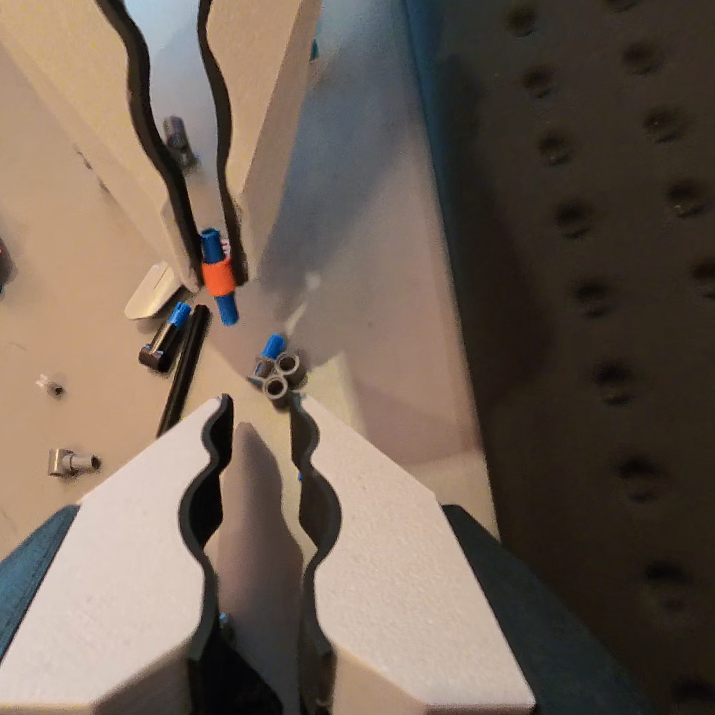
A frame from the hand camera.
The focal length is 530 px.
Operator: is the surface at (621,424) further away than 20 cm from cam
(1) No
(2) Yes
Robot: 1
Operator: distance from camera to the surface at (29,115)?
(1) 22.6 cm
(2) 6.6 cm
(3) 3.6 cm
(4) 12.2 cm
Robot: 1
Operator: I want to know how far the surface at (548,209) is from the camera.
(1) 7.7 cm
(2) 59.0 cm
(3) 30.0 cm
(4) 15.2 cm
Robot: 4
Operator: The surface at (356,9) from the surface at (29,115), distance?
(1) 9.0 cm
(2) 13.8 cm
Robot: 2
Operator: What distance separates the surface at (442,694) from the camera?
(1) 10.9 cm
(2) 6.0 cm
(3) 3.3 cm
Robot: 2
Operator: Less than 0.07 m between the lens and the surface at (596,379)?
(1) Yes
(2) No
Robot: 2
